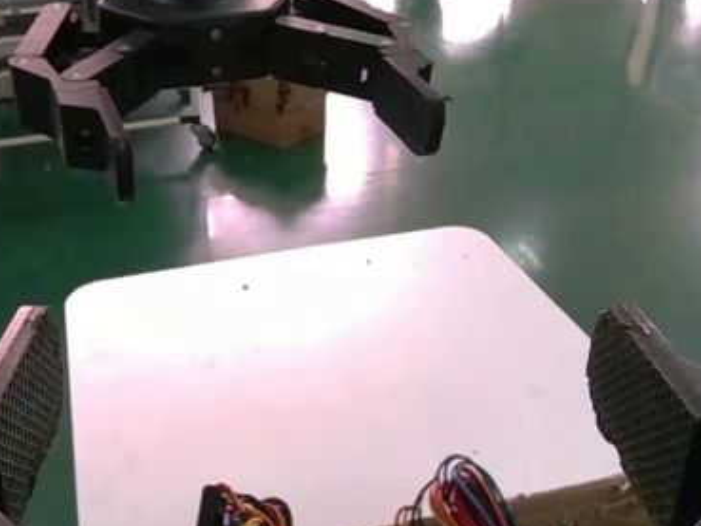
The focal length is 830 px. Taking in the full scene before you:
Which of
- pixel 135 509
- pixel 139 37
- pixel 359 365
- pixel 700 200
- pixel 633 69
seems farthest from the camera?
pixel 633 69

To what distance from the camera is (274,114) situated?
10.146 ft

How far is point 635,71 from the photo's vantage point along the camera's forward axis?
383.9cm

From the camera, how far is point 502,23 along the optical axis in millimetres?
4461

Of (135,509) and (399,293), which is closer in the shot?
(135,509)

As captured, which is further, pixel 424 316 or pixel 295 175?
pixel 295 175

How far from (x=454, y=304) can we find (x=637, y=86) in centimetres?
295.4

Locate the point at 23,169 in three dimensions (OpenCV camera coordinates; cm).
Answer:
(-121.4, -34.6, 297.5)

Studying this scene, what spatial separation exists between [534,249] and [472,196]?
0.367 metres

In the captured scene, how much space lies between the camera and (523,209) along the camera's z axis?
107.56 inches

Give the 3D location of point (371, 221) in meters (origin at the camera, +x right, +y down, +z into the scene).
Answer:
(0.058, -0.131, 2.664)

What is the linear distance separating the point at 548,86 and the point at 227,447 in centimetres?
316.4

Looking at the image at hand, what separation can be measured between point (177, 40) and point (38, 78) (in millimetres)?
59

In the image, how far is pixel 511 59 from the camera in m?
3.958

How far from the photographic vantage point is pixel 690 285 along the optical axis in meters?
2.351

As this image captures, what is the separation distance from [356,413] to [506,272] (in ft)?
1.107

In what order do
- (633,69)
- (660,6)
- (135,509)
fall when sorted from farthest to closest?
(660,6) > (633,69) > (135,509)

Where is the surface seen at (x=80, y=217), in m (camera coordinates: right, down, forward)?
(-0.893, -0.151, 2.666)

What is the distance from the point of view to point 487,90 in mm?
3638

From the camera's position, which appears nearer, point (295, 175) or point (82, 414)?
point (82, 414)

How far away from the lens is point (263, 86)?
10.060 feet

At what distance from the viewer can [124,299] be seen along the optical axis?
1.011 meters

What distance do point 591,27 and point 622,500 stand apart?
4.346 m
